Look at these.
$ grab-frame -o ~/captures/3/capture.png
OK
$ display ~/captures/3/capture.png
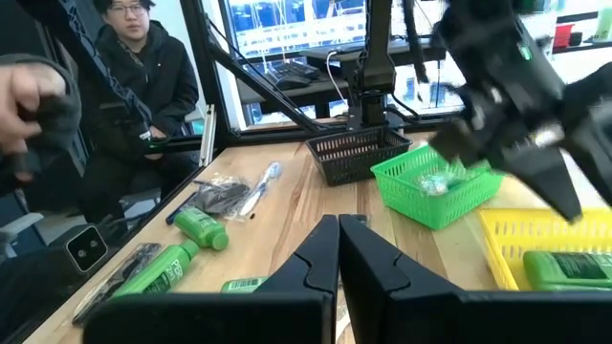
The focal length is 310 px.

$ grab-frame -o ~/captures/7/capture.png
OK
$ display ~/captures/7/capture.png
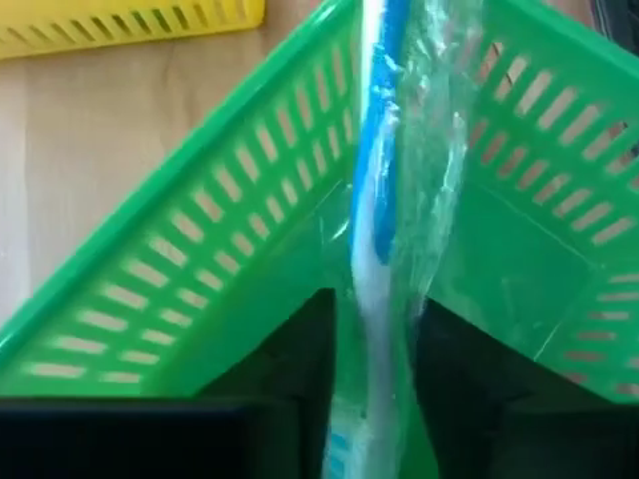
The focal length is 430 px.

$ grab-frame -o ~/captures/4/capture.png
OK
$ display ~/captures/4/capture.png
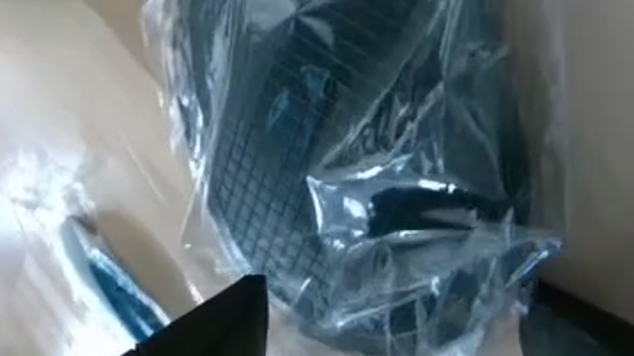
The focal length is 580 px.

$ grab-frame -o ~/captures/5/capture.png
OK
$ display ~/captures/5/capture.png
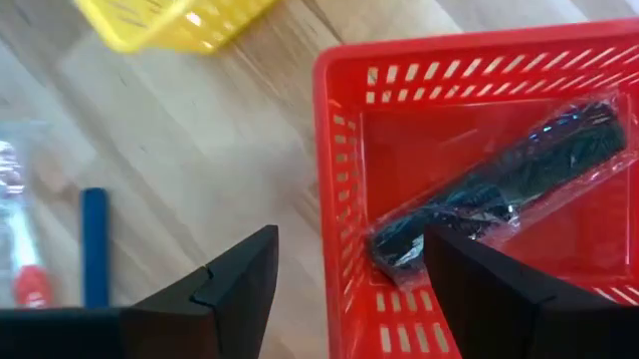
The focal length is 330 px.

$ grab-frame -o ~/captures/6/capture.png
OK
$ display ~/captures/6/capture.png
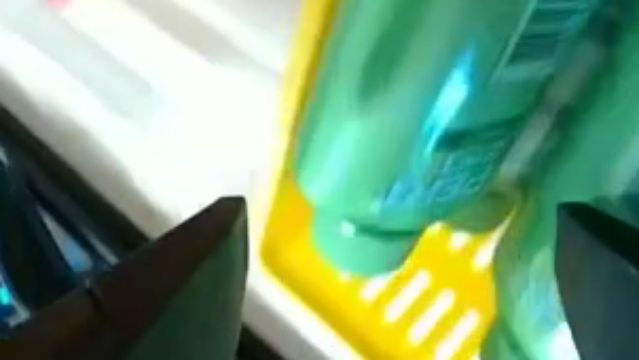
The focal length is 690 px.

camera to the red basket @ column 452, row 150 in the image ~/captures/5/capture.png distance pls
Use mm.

156 mm

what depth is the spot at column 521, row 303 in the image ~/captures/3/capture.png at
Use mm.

35 mm

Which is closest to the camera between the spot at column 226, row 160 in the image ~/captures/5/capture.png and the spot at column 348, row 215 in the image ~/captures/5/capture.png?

The spot at column 348, row 215 in the image ~/captures/5/capture.png

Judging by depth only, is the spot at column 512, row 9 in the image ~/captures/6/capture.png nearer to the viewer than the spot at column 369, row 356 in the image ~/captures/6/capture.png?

Yes

